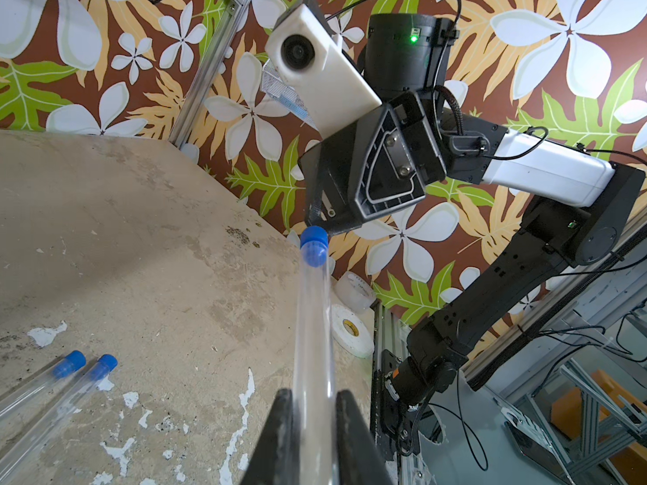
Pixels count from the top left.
Question: I want the depth gap: how far behind the spot at pixel (x=361, y=450) is the spot at pixel (x=217, y=332), in mm?
Answer: ~335 millimetres

Question: The spot at pixel (x=248, y=408): more than 640 millimetres from the lens or not? Write 1 for yes and 0 for no.
Answer: 0

Question: Based on this photo, what's the distance between the spot at pixel (x=90, y=312) and the spot at pixel (x=100, y=426), in mm?
Answer: ~118 millimetres

Question: closer one? the spot at pixel (x=536, y=365) / the spot at pixel (x=100, y=426)
Answer: The spot at pixel (x=100, y=426)

